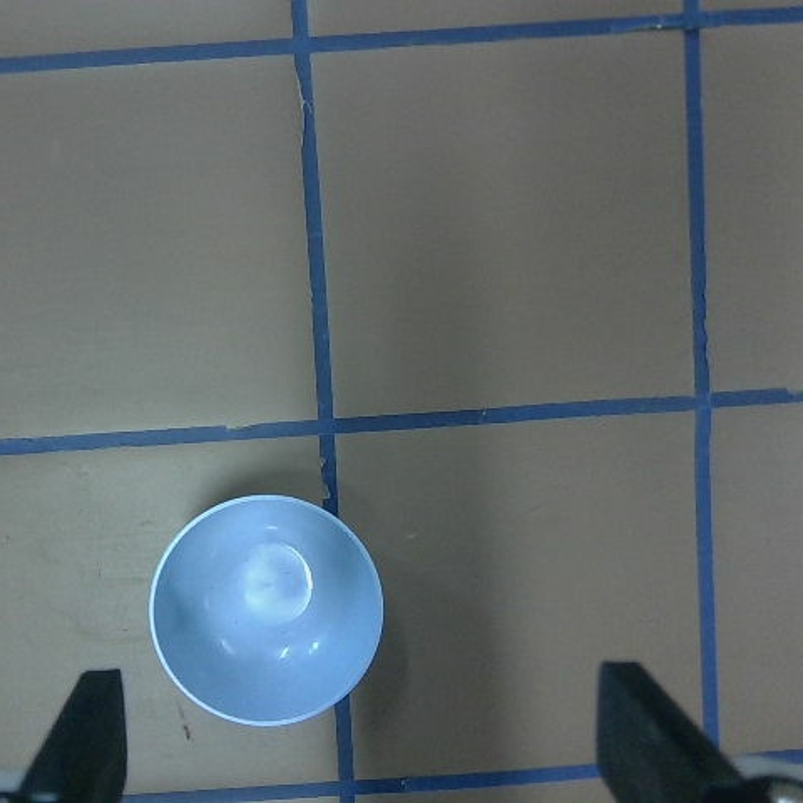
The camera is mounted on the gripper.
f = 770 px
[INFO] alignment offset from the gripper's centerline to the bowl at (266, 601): Left by 32 mm / down by 108 mm.
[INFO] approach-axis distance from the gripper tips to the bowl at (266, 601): 337 mm.
